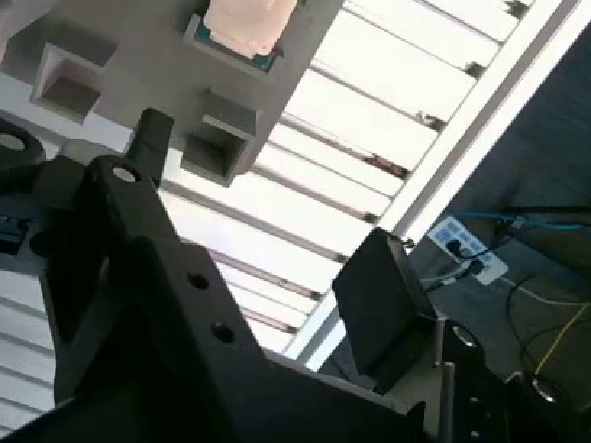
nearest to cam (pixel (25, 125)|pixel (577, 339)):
Pixel (25, 125).
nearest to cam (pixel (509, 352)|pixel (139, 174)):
Pixel (139, 174).
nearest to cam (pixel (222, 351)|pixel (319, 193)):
Pixel (222, 351).
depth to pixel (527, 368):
1.69 meters.
